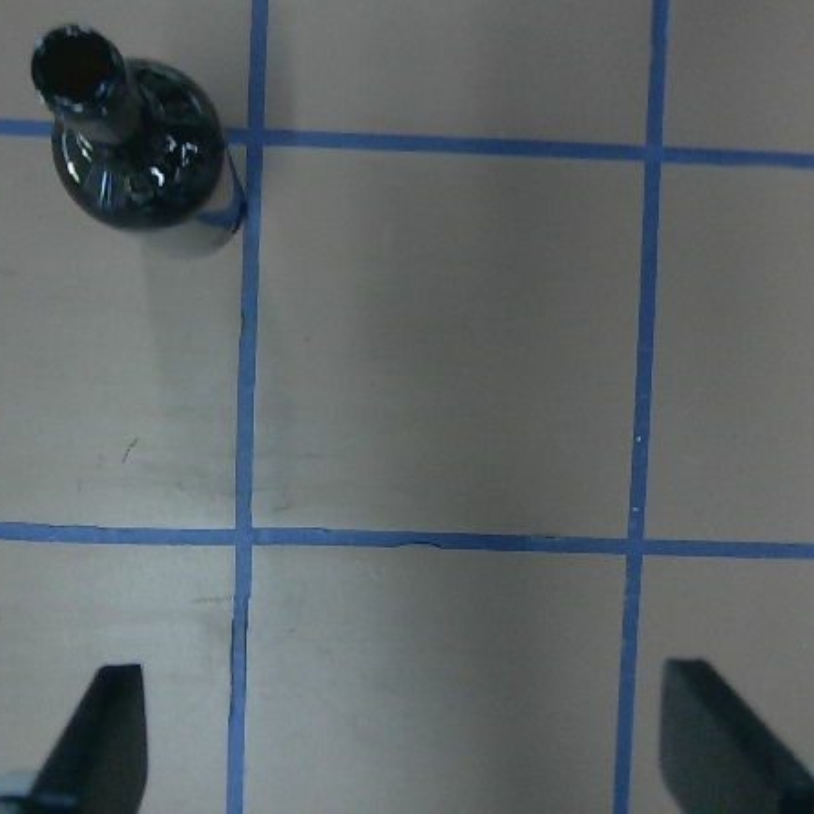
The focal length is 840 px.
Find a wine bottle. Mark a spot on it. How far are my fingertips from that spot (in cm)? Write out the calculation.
Where the fingertips would meet: at (397, 682), depth ≈ 16.0 cm
Wine bottle: at (130, 146), depth ≈ 31.5 cm
Ahead = object depth - fingertip depth = 31.5 - 16.0 = 15.5 cm
Right of the fingertips ≈ -8.8 cm
Down from the fingertips ≈ -14.3 cm
Distance = √(ahead² + right² + down²) = √(15.5² + (-8.8)² + (-14.3)²) = 22.9 cm
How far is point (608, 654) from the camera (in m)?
0.525
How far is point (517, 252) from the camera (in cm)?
51.3
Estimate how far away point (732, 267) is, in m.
0.516
